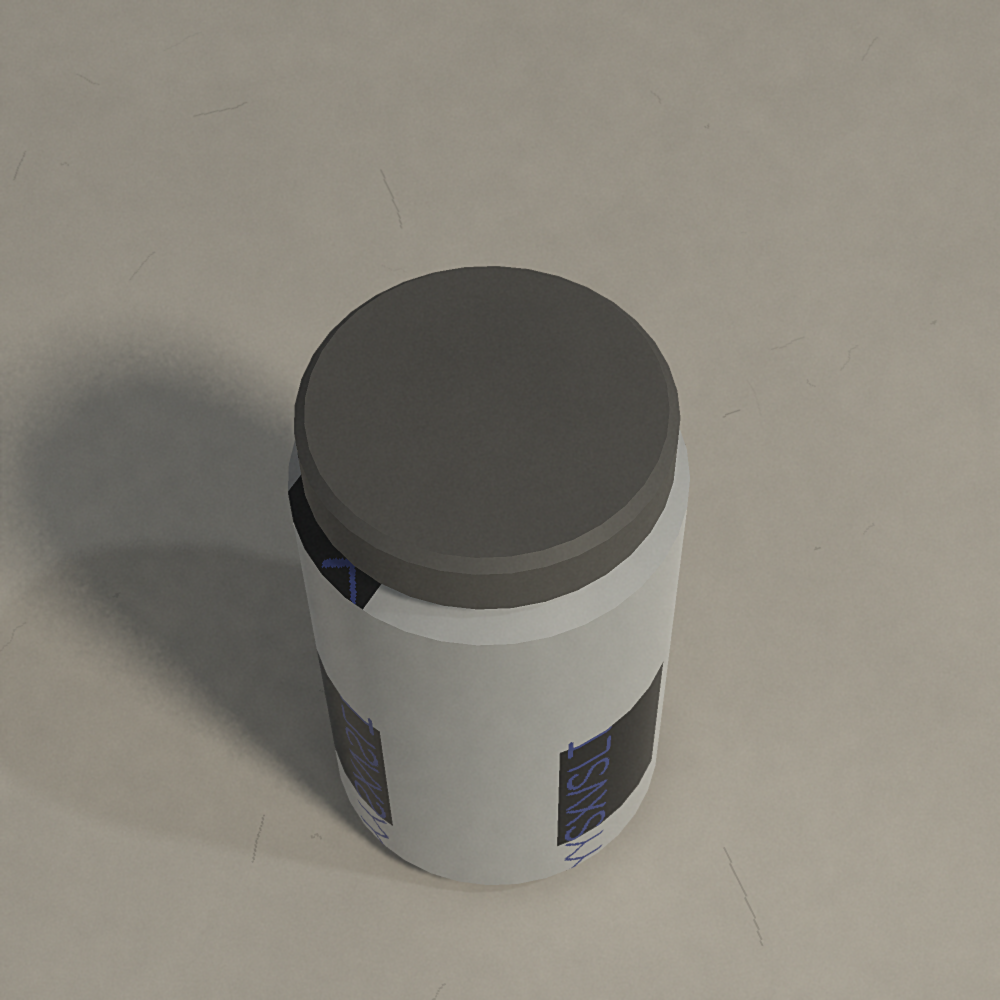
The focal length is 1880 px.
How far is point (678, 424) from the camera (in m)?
0.325
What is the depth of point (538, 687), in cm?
33.6
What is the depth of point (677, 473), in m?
0.339
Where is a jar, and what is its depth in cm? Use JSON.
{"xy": [491, 564], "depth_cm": 30.8}
